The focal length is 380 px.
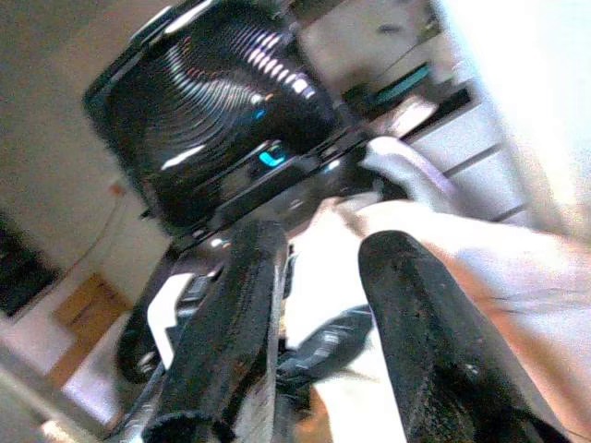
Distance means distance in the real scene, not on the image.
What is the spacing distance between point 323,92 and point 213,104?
21.5 cm

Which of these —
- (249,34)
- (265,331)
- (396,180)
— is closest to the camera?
(265,331)

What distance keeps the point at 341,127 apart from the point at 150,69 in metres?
0.41

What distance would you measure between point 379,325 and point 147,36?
839mm

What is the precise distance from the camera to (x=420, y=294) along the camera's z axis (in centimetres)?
7.1

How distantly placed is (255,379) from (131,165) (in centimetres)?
79.5

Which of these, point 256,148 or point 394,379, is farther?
point 256,148

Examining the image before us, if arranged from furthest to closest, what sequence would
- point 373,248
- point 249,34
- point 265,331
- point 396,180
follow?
point 249,34, point 396,180, point 373,248, point 265,331

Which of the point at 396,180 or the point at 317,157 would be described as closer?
the point at 396,180

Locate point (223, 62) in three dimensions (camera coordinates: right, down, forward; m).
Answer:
(-0.138, -0.297, 0.717)

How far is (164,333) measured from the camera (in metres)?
0.20

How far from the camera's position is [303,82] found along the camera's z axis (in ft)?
2.29

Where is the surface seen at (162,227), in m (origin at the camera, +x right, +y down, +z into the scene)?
(-0.283, 0.024, 0.802)

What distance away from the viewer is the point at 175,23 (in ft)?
2.40

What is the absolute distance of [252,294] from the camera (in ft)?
0.22

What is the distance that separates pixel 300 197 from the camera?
2.597 feet

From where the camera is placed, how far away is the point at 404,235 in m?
0.10

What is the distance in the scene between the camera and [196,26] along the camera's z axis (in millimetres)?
724

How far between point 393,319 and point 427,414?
0.061ft

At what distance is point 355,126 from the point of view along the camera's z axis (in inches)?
28.66

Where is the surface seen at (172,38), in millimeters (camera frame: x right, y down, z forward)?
(-244, -355, 741)

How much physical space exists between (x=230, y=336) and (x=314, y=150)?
70.2 centimetres

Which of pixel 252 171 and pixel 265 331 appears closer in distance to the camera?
pixel 265 331
